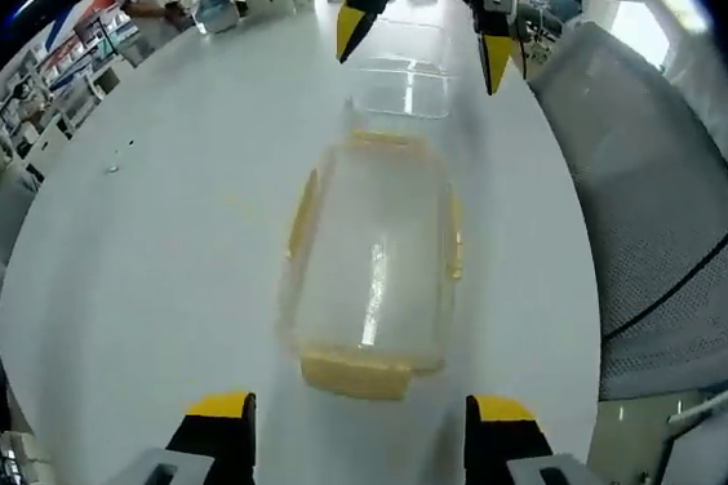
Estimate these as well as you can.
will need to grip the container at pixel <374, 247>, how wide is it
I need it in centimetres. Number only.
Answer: 11.9
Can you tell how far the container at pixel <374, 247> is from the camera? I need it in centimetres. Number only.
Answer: 18.7
